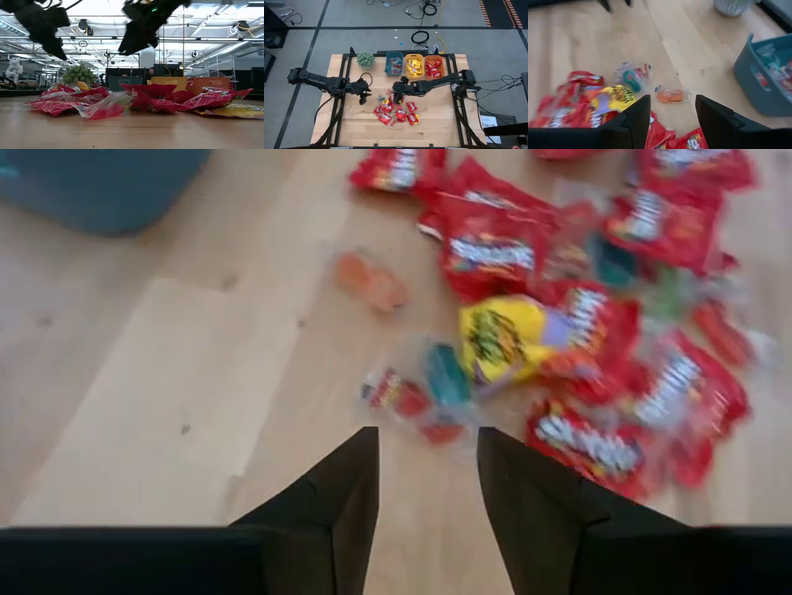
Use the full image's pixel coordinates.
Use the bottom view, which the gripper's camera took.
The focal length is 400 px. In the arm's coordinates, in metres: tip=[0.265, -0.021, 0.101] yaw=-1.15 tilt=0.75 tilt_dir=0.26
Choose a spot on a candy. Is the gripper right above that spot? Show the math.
Candy: pixel (582, 335)
Spot straight below the gripper: (390, 491)
Error right in the picture ~ 0.105 m
Error up in the picture ~ 0.082 m
Picture right, in the arm's axes = (cos(yaw), sin(yaw)) = (cos(-1.15), sin(-1.15)) = (0.408, -0.913)
Picture up, in the arm's axes = (-sin(yaw), cos(yaw)) = (0.913, 0.408)
Move = error right * picture right + error up * picture up = 0.105 * (0.408, -0.913) + 0.082 * (0.913, 0.408) = (0.118, -0.062) m
New position = tip + move = (0.265, -0.021) + (0.118, -0.062) = (0.383, -0.083) m
Length of the move = sqrt(0.118**2 + (-0.062)**2) = 0.133 m
Lined up (within 0.02 m)? 0.133 >= 0.02, so no
